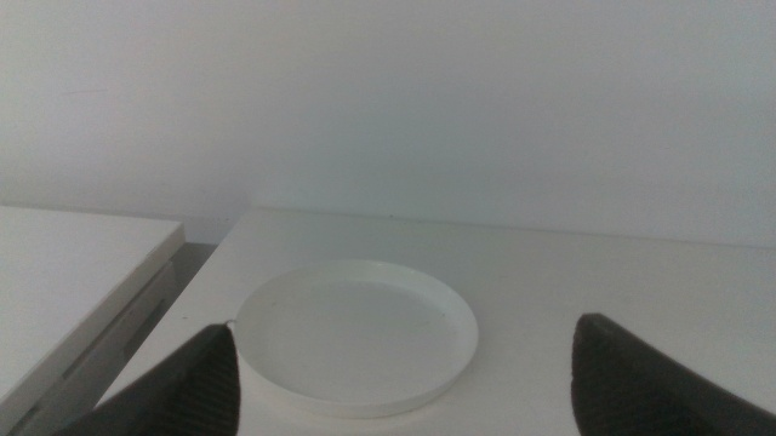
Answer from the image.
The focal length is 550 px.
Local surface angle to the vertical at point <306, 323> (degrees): 89
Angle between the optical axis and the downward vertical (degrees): 66
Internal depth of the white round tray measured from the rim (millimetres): 17
